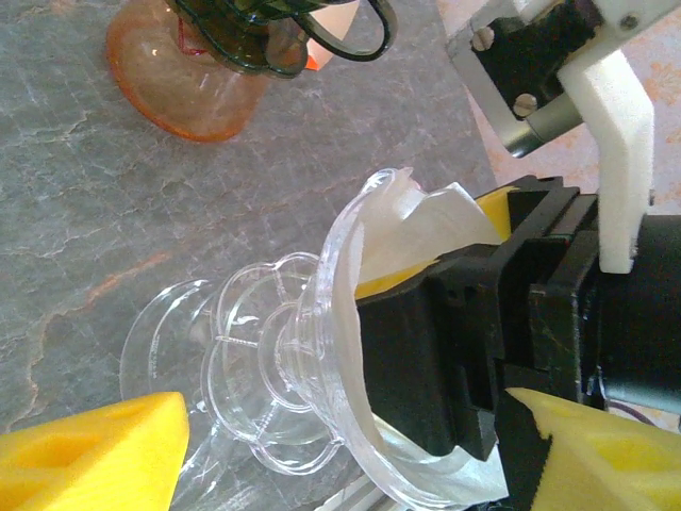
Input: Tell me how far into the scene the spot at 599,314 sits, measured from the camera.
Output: About 10.8 cm
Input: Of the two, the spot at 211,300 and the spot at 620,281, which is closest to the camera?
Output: The spot at 620,281
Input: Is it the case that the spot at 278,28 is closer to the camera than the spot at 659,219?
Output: No
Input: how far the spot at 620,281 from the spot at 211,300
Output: About 23.1 cm
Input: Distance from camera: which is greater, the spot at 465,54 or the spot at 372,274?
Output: The spot at 372,274
